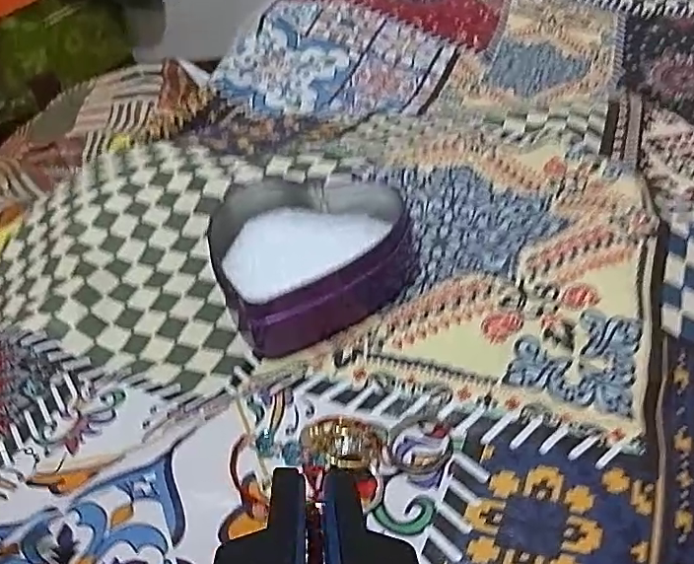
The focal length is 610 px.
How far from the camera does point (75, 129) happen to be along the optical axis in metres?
1.062

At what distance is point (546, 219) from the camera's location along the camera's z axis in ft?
1.006

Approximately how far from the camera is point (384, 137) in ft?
1.519

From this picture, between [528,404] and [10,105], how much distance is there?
66.92 inches

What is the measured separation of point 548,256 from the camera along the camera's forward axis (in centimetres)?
26.0

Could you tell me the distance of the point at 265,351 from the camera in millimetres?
274

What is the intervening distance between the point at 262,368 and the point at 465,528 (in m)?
0.129

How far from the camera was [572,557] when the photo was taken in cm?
15.6

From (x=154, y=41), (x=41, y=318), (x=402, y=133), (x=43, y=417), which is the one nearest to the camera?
(x=43, y=417)

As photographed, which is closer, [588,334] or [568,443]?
[568,443]

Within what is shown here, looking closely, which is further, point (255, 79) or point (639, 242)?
point (255, 79)

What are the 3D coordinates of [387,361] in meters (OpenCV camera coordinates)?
(0.015, 0.030, 0.227)

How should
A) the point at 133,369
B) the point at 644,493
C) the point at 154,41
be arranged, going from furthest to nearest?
the point at 154,41
the point at 133,369
the point at 644,493

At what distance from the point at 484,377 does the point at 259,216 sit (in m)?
0.165

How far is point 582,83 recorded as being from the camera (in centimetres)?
58.5

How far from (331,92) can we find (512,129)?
22.0 centimetres

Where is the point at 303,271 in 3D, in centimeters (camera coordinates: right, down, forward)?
(-2.0, -0.5, 28.0)

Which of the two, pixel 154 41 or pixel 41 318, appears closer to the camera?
pixel 41 318

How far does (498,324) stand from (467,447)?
0.058 meters

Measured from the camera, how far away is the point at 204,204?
365 mm

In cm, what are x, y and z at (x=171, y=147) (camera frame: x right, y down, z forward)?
(-12.6, -9.9, 42.2)

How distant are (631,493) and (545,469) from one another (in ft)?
0.100

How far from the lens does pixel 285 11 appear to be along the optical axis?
63.2 cm
